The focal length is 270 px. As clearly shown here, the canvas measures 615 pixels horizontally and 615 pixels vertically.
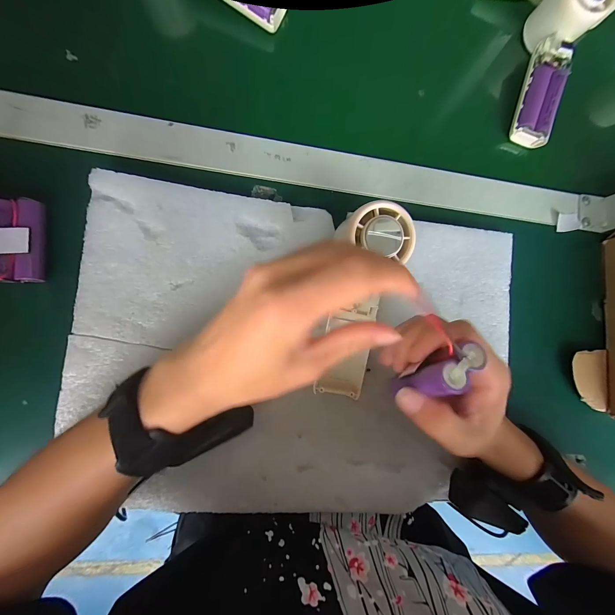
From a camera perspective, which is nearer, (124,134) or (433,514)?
(124,134)

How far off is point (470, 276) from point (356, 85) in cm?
52.1

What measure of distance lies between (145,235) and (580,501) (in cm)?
42.5

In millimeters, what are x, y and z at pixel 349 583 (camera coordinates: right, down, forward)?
(34, 221, 217)

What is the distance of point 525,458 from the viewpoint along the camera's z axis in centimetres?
21.0

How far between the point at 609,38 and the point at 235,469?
702mm

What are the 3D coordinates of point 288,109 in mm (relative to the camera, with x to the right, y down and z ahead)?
(-42, -435, 596)

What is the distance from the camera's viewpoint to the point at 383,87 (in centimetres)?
54.4

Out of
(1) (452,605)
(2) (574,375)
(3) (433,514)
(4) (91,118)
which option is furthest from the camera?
(3) (433,514)

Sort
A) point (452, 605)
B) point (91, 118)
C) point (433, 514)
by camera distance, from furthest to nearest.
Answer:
point (433, 514), point (91, 118), point (452, 605)

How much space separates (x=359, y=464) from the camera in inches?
9.92

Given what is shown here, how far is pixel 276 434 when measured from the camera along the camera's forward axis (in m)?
0.243

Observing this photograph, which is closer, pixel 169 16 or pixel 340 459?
pixel 340 459

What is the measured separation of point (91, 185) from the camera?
225 millimetres

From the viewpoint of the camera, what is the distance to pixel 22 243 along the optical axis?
21.4cm

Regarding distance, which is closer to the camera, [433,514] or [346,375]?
[346,375]

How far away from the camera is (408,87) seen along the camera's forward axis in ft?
1.719

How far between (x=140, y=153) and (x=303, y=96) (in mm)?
481

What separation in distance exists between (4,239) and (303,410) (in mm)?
280

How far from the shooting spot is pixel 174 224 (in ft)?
0.780

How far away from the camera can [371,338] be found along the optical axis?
0.149 meters

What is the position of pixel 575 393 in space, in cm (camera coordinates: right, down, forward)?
(28.6, 9.2, 29.0)
